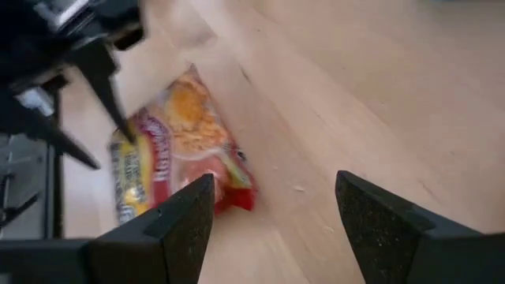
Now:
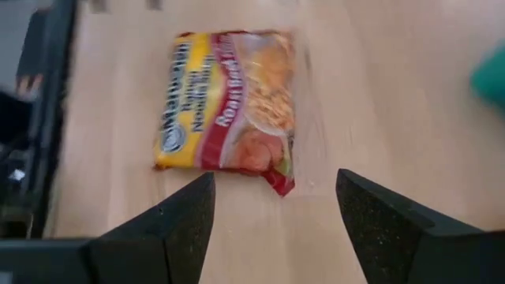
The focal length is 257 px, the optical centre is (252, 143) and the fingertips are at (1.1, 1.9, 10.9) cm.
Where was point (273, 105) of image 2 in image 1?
[201, 132]
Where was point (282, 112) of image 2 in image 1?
[211, 133]
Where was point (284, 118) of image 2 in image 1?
[216, 136]
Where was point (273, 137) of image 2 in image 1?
[209, 158]
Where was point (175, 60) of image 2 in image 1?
[114, 152]
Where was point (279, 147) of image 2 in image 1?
[219, 163]
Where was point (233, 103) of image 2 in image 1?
[164, 154]
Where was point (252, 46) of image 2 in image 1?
[164, 100]
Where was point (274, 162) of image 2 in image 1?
[226, 182]
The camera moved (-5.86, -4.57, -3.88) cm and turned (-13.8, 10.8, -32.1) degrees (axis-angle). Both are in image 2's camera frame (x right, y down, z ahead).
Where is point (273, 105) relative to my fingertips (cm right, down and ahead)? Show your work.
In image 1: (201, 132)
Lens distortion: small
Corrected for the turn = (201, 132) rotated by (13.8, -10.8, 32.1) degrees = (180, 26)
Parallax in x = 180 - 273 = -93 px
Pixels from centre = 180 - 252 = -72 px
Depth = (focal length * move right - pixels from centre * move ahead) / parallax = (257 * (-5.86) - (-72) * (-3.88)) / (-93) = (-1506.02 - 279.36) / (-93) = -1785.38 / (-93) = 19.2 cm
Right of the camera = (x - centre x) * depth / focal length = (273 - 252) * 19.2 / 257 = 1.6 cm
Down from the camera = (y - centre y) * depth / focal length = (105 - 143) * 19.2 / 257 = -2.8 cm
From the fingertips = (right, down, depth) - fingertips = (1.6, -2.8, 19.2) - (1.1, 1.9, 10.9) = (0.5, -4.7, 8.3) cm
Between the fingers? no
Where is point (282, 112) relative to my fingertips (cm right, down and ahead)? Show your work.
In image 1: (211, 133)
Lens distortion: small
Corrected for the turn = (211, 133) rotated by (13.8, -10.8, 32.1) degrees = (189, 33)
Parallax in x = 189 - 282 = -93 px
Pixels from centre = 189 - 252 = -63 px
Depth = (focal length * move right - pixels from centre * move ahead) / parallax = (257 * (-5.86) - (-63) * (-3.88)) / (-93) = (-1506.02 - 244.44) / (-93) = -1750.46 / (-93) = 18.8 cm
Right of the camera = (x - centre x) * depth / focal length = (282 - 252) * 18.8 / 257 = 2.2 cm
Down from the camera = (y - centre y) * depth / focal length = (112 - 143) * 18.8 / 257 = -2.3 cm
From the fingertips = (right, down, depth) - fingertips = (2.2, -2.3, 18.8) - (1.1, 1.9, 10.9) = (1.1, -4.2, 7.9) cm
Between the fingers? no
